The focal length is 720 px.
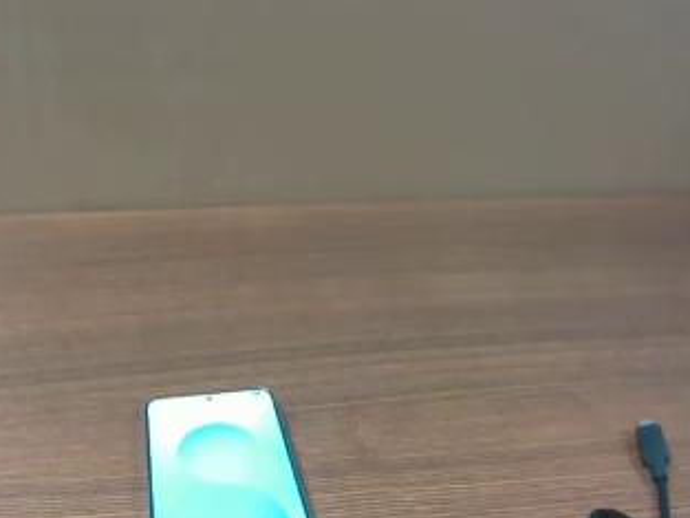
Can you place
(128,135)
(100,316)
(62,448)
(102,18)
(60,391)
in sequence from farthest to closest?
(128,135) > (102,18) > (100,316) > (60,391) > (62,448)

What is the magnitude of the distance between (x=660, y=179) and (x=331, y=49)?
34.5 centimetres

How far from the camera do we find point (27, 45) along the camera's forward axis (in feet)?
1.715

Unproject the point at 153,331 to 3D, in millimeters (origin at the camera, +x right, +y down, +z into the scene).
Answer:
(-121, 46, 438)

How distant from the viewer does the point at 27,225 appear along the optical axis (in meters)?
0.558

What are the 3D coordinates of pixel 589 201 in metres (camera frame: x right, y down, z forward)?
(0.216, -0.051, 0.685)

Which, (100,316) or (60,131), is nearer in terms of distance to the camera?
(100,316)

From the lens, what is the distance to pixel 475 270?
1.808 ft

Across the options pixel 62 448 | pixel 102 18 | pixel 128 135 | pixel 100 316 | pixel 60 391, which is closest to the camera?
pixel 62 448

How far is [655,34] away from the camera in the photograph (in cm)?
64.6

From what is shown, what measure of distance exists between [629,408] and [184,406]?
244 millimetres

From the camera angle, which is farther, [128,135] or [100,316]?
[128,135]

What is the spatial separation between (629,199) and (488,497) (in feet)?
1.424

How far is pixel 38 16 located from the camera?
0.516m

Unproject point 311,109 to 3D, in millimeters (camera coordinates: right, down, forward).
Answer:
(-30, -124, 604)

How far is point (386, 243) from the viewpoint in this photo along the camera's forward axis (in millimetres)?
579

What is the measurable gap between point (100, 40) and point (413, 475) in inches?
15.61

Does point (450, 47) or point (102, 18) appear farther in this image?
point (450, 47)

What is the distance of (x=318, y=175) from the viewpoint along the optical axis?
2.079ft

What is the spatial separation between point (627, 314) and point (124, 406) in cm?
33.7

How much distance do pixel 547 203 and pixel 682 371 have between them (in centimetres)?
25.3

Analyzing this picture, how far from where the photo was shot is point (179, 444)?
34.2 cm

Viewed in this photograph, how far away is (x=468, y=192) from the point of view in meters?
0.677
